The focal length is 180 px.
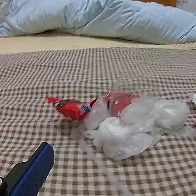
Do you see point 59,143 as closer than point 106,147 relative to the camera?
No

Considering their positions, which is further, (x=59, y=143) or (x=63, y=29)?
(x=63, y=29)

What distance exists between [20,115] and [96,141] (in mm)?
175

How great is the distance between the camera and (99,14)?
83.3 centimetres

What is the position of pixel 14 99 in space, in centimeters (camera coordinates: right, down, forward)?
(-18.8, 0.5, 38.2)

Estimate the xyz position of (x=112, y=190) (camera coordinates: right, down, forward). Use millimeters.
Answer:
(13, 106, 192)

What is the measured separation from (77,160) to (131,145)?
75 mm

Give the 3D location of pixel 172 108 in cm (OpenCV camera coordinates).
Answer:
(11.8, 1.7, 27.4)

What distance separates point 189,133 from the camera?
273 millimetres

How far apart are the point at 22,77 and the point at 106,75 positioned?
0.24 meters

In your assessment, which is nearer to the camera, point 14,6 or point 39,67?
point 39,67

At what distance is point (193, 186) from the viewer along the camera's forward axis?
7.38 inches

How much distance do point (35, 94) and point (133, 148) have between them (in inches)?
10.42

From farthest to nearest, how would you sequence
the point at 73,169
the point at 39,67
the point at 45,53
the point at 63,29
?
the point at 63,29 > the point at 45,53 > the point at 39,67 > the point at 73,169

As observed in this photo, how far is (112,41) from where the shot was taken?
82.5 cm

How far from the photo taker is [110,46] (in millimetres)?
769

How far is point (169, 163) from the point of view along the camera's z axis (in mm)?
225

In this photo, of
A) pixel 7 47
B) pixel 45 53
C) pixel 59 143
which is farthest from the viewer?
pixel 7 47

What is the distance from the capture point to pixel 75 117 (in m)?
0.28

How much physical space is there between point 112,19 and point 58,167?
2.424 ft

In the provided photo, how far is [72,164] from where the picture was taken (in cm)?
23.0

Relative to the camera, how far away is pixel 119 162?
0.757 ft

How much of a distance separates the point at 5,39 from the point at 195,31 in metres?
1.09
